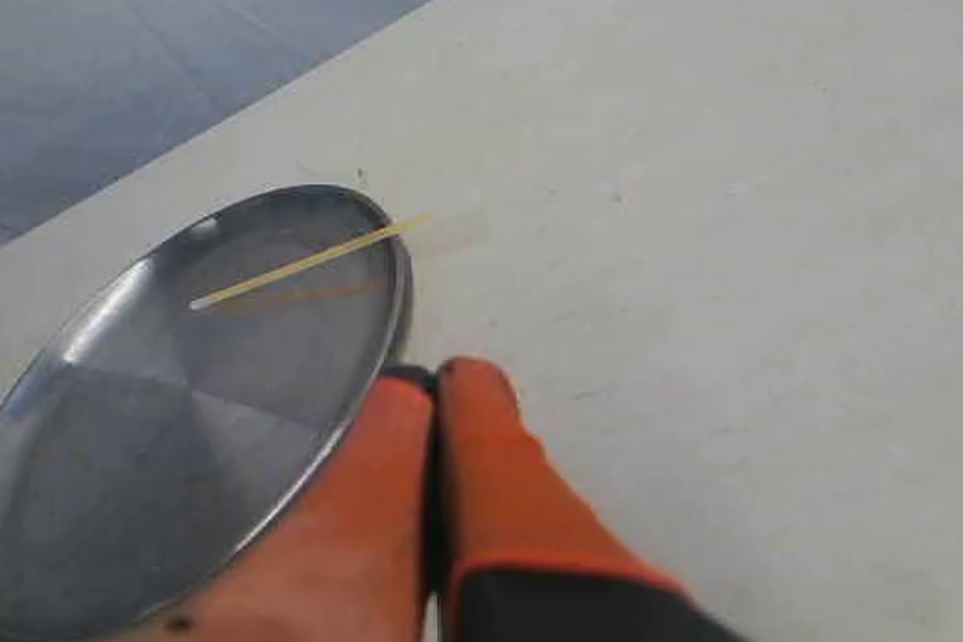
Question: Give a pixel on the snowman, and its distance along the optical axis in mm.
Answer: Can't see any snowman

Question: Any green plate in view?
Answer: No

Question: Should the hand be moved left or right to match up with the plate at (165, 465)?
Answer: Left

